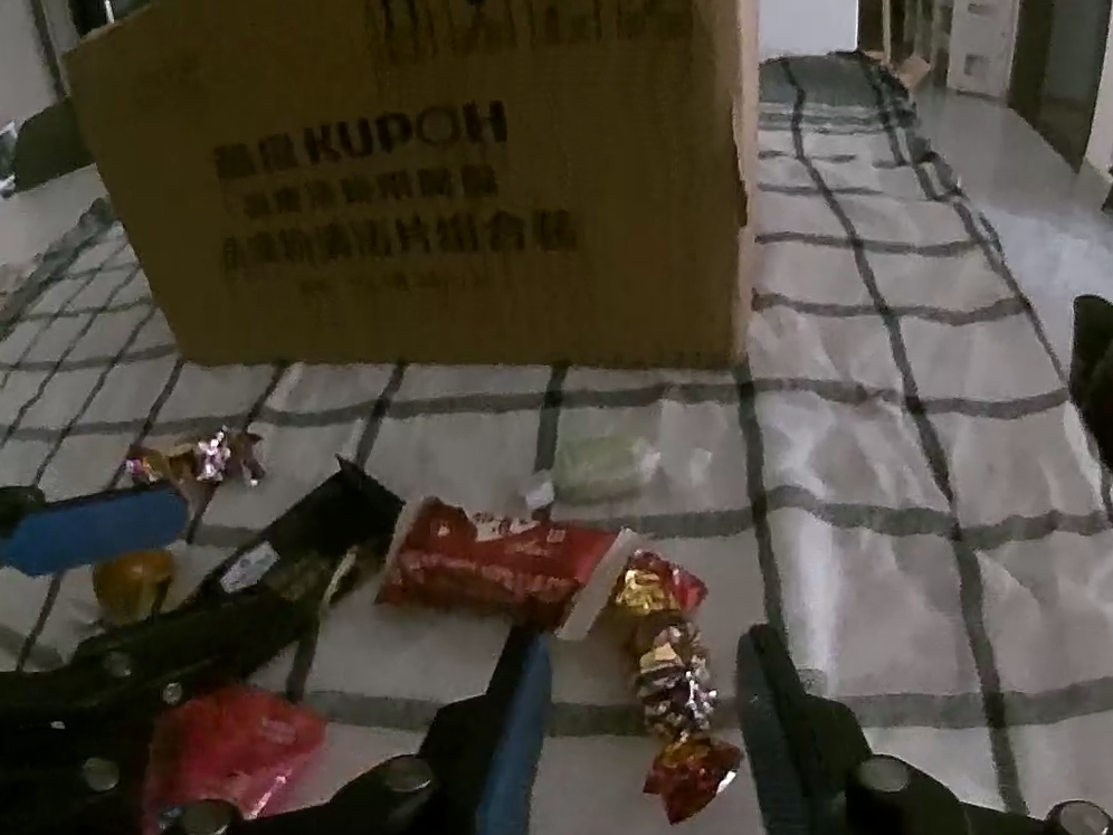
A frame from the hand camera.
In the real world, how wide is the red snack packet at pixel (523, 568)?
1) 0.011 meters
2) 0.044 meters
3) 0.022 meters

3)

distance camera the large brown cardboard box
1) 0.165 meters
2) 0.256 meters

1)

How far would I have to move to get from the large brown cardboard box at pixel (467, 129) to the red snack packet at pixel (523, 568) in a straight line?
1) 0.115 meters
2) 0.066 meters

1)

